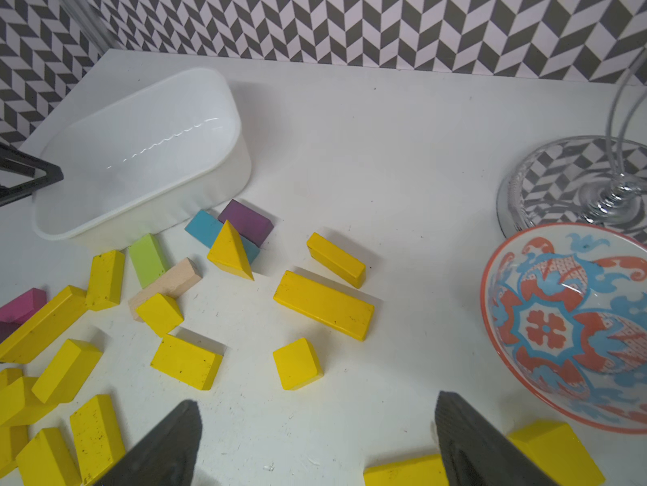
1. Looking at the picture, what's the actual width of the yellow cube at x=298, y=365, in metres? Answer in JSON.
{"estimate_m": 0.034}
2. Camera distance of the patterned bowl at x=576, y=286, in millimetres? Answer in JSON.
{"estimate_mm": 209}
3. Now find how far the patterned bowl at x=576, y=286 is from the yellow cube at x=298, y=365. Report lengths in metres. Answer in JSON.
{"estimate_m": 0.223}
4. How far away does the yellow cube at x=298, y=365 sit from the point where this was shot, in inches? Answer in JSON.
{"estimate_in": 8.7}
